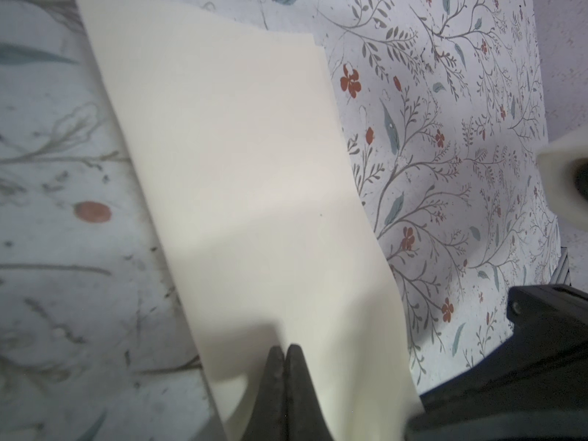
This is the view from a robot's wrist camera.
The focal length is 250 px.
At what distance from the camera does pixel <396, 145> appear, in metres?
0.159 metres
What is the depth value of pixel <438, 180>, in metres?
0.193 metres
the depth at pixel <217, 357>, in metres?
0.084 metres
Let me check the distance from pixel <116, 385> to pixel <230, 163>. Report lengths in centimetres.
7.1 centimetres
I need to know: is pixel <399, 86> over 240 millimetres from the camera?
No
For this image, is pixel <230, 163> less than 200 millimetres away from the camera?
Yes
